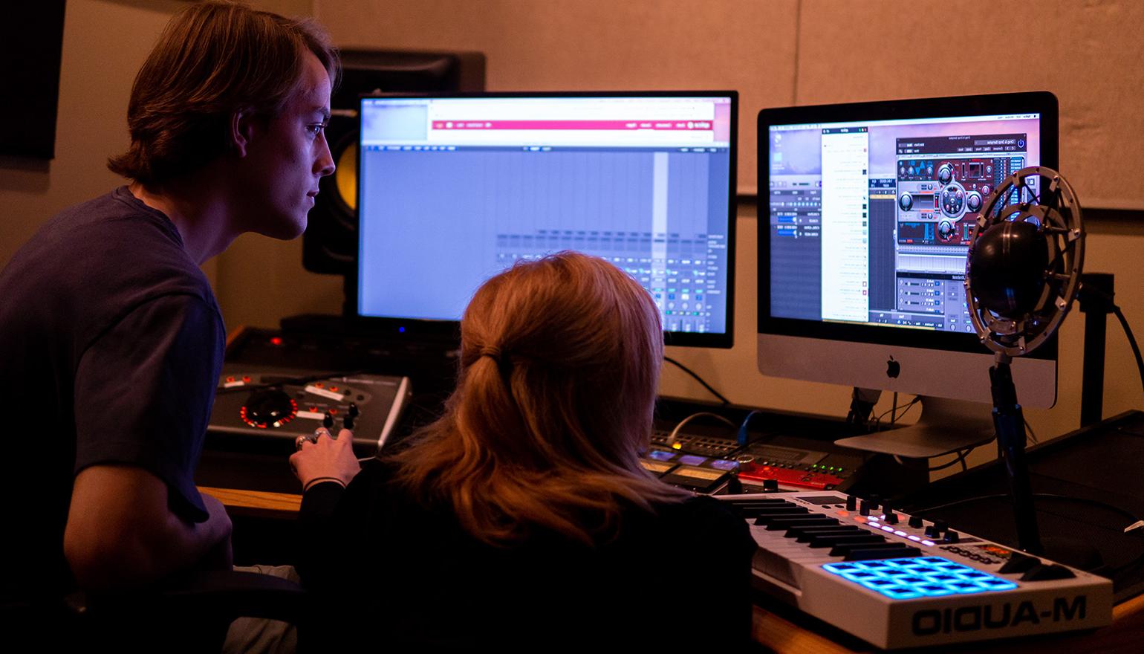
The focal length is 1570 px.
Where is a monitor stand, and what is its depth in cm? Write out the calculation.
Pixel: (932, 431)
Opposite edges: (834, 444), (992, 418)
Size in pixels = sqrt((992 - 834)^2 + (444 - 418)^2) = 160 px
Real size: about 21.9 cm
Depth = focal length * real size / size in pixels = 1570 * 21.9 / 160 = 214.9 cm
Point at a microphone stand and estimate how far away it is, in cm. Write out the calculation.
Pixel: (1015, 452)
Opposite edges: (999, 351), (1031, 554)
Size in pixels = sqrt((1031 - 999)^2 + (554 - 351)^2) = 206 px
Real size: about 22.5 cm
Depth = focal length * real size / size in pixels = 1570 * 22.5 / 206 = 171.5 cm
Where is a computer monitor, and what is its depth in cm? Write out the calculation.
Pixel: (547, 198)
Opposite edges: (358, 205), (732, 195)
Size in pixels = sqrt((732 - 358)^2 + (205 - 195)^2) = 374 px
Real size: about 58.1 cm
Depth = focal length * real size / size in pixels = 1570 * 58.1 / 374 = 243.9 cm
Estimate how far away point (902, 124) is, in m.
2.118
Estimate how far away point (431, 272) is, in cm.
250.7
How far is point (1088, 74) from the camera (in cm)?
235.5
